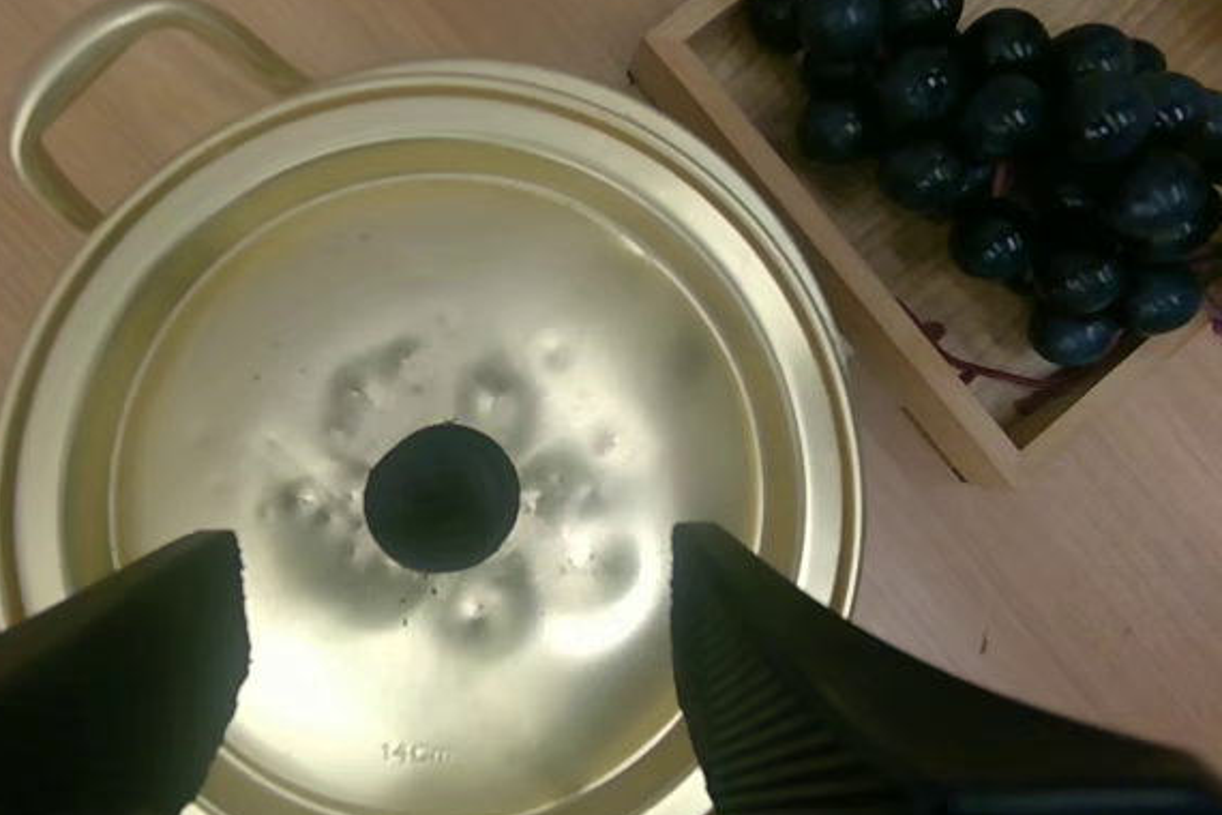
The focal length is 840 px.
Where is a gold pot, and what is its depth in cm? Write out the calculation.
Location: (489, 245)
Edge pixels: (0, 422), (858, 475)
Span in the image = sqrt((858 - 0)**2 + (475 - 422)**2) = 860 px
Real span ~ 17.2 cm
Distance from the camera = focal length * real span / span in the image = 840 * 17.2 / 860 = 16.8 cm
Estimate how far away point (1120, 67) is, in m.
0.203
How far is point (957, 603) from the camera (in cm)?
25.0
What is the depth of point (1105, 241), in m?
0.206
